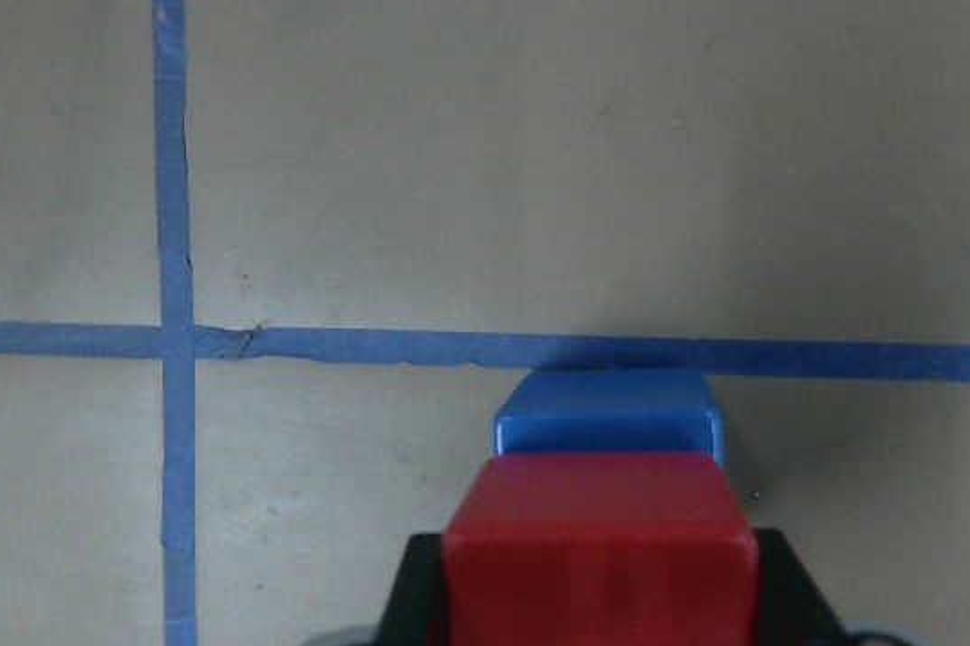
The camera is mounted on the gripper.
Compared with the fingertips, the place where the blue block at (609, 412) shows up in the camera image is higher.
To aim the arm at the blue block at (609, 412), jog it 5 mm right and 25 mm up.
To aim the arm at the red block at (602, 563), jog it 0 mm right and 12 mm up.
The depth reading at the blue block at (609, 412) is 183 mm.
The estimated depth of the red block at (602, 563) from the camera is 140 mm.
